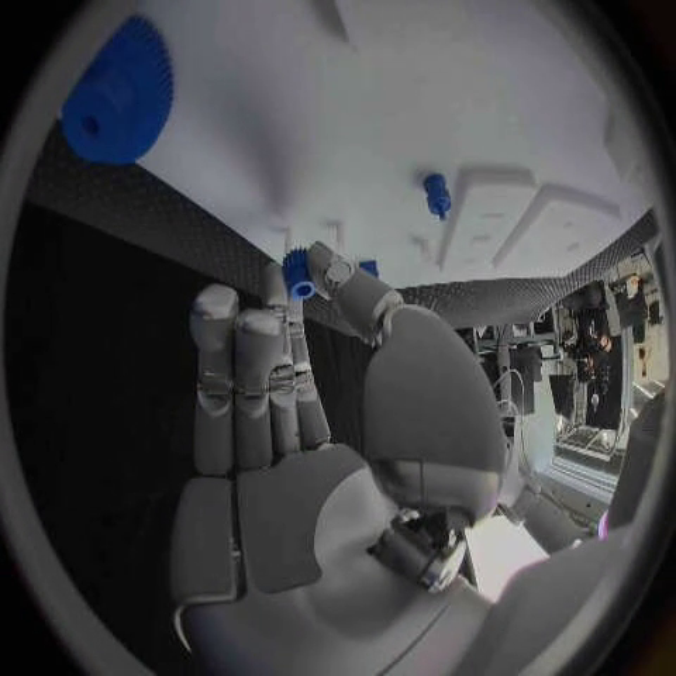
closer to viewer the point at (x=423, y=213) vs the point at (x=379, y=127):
The point at (x=379, y=127)
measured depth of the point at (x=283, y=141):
3 in
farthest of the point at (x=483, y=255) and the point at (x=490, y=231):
The point at (x=483, y=255)
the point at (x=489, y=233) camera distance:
4 in
